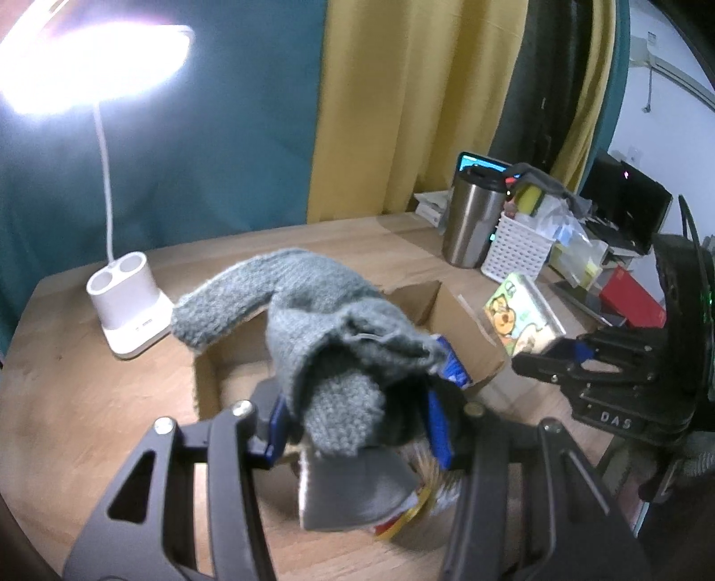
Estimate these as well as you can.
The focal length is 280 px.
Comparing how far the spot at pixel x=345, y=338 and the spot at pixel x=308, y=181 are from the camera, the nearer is the spot at pixel x=345, y=338.
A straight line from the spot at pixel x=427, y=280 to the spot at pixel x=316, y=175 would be 28.5 centimeters long.
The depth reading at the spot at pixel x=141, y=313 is 26.2 centimeters.
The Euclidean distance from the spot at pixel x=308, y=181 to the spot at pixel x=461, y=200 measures 26.1 centimeters.
